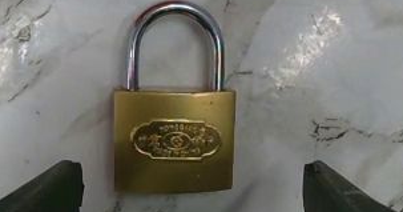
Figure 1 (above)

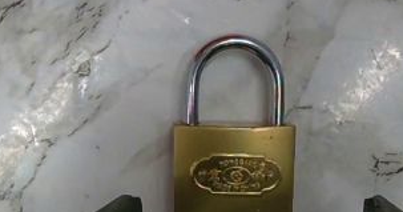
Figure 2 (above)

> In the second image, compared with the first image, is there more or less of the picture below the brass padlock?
less
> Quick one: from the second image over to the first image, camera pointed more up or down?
down
